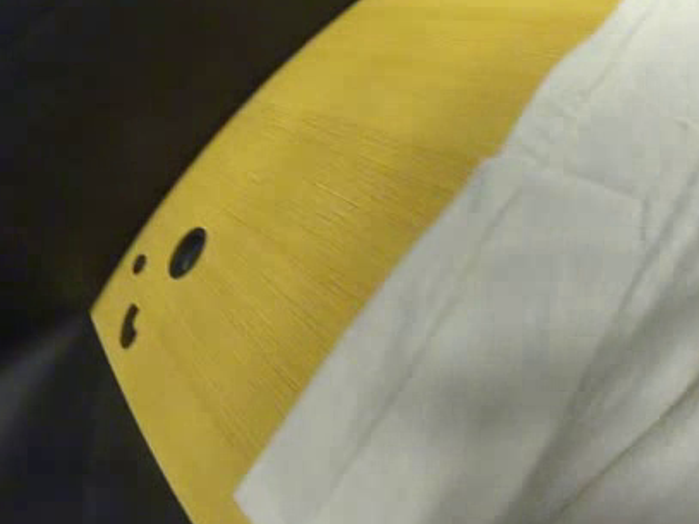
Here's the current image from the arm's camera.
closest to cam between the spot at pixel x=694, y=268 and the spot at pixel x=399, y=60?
spot at pixel x=694, y=268
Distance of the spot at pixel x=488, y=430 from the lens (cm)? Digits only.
23.0
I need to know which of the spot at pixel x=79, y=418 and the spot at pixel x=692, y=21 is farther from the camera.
spot at pixel x=79, y=418
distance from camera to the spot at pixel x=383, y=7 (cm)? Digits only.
56.6
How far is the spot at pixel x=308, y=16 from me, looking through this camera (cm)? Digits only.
58.9
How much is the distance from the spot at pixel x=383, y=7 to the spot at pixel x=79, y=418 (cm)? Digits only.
62.3
